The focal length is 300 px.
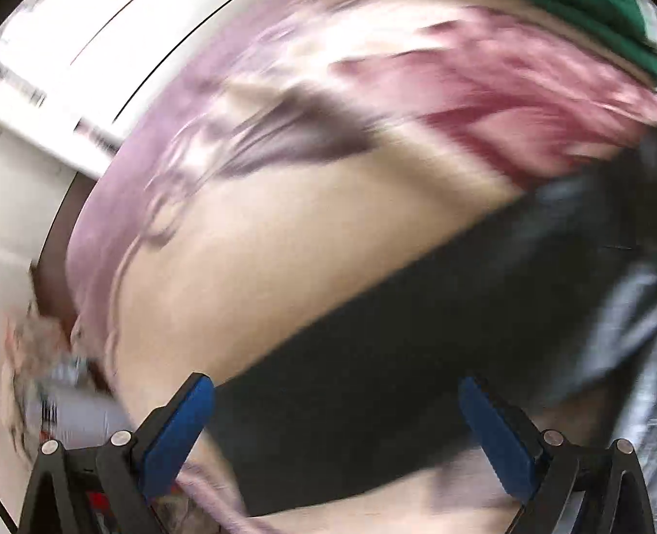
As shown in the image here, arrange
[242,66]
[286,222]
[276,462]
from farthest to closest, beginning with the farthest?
1. [242,66]
2. [286,222]
3. [276,462]

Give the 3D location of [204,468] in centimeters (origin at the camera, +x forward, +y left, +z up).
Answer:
(25.2, 14.1, -22.2)

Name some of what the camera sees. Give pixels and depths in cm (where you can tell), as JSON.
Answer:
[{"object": "pink patterned bed", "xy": [236, 229], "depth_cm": 30.4}, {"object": "green garment", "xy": [590, 1]}]

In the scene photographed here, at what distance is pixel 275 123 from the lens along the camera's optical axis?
0.34m

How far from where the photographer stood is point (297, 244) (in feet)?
0.89

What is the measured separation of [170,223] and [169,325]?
138 millimetres

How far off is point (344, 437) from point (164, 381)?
0.23 metres

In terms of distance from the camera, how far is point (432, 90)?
0.929 feet

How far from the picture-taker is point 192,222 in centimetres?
33.5

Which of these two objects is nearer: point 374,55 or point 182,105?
point 374,55

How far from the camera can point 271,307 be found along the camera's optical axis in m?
0.26

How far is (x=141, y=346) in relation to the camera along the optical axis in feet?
1.03

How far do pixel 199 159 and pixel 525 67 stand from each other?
1.545ft

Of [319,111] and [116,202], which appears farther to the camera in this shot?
[116,202]

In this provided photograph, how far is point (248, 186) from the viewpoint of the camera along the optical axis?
31.6 cm

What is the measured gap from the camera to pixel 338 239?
25.9 cm

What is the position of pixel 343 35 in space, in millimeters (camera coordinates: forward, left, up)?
(365, -21, 371)

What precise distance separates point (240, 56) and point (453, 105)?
0.42 m
